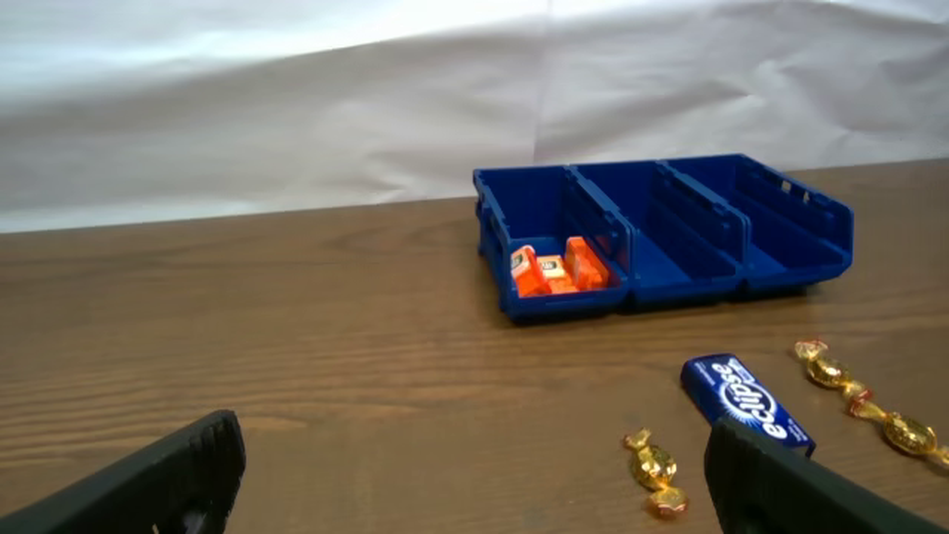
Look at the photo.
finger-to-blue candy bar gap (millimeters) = 264
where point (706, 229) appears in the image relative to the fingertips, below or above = above
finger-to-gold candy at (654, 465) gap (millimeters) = 222
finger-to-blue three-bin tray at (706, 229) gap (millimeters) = 398
